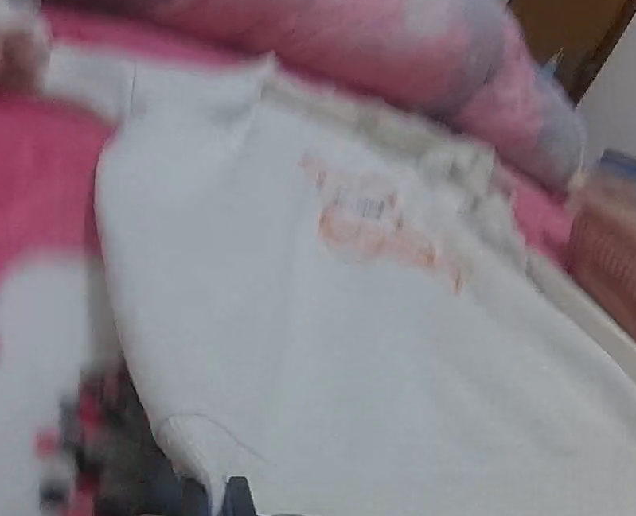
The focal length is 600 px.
Query: Camera-to-pixel (563, 180) range in meters?
Result: 1.243 meters
Query: does pixel (21, 180) exceed 0.14 meters in distance from the camera
Result: yes
Query: How far is pixel (244, 56) from me, looking through this camera in meters?
Result: 0.834 meters
Query: Depth to pixel (60, 250), please. (Unit: meters)
Result: 0.280 meters
Query: What is the distance between the camera and pixel (301, 36) in meters?
Result: 0.824 meters
Query: Identify whichever of pixel (96, 153) and pixel (482, 28) lies farther from the camera.
Result: pixel (482, 28)
Query: Estimate how far pixel (60, 250) lies from pixel (244, 56) in the physical scene. (Unit: meters)
Result: 0.626 meters
Query: how far between pixel (563, 180) and pixel (21, 180)
(Unit: meters)
Result: 1.180 meters
